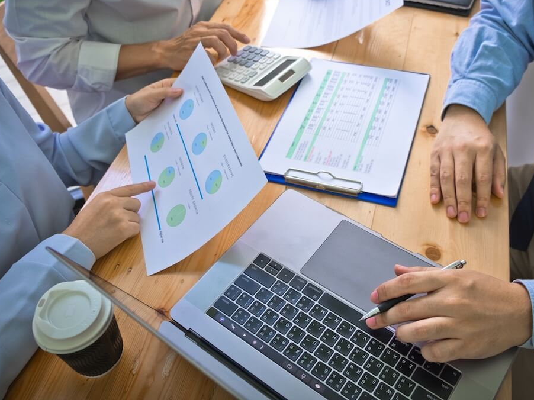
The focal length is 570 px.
What distance separates the coffee cup from the camera in cm?
Depth: 58.0 centimeters.

Which is further off, the black pen or the spot at pixel (369, 219)?
The spot at pixel (369, 219) is more distant.

How far would I have to move to get from the document with pie chart at (190, 165) to the spot at pixel (480, 289) in a straight line in cm?
It comes to 38.4 centimeters.

What's the camera depth reading for the calculator at (261, 72) in cm?
Roughly 94.4 centimeters from the viewpoint.

Depth reading at the document with pie chart at (190, 165) in cm?
74.8 centimeters, roughly.

How far does the calculator at (261, 72) sit from the spot at pixel (16, 178) in cm?
I get 40.6 centimeters.

In this photo, does the spot at pixel (428, 203) lie less than 200 centimeters from the point the shot was taken from?
Yes.

